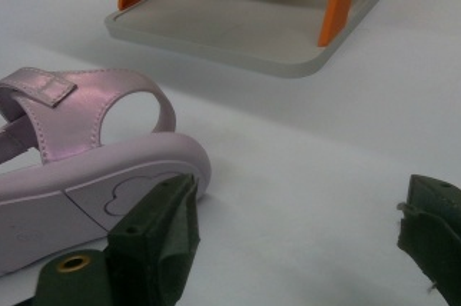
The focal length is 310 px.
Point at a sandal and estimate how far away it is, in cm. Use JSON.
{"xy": [45, 208], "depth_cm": 11.7}
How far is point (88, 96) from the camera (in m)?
0.127
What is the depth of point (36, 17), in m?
0.373
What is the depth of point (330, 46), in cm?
23.9
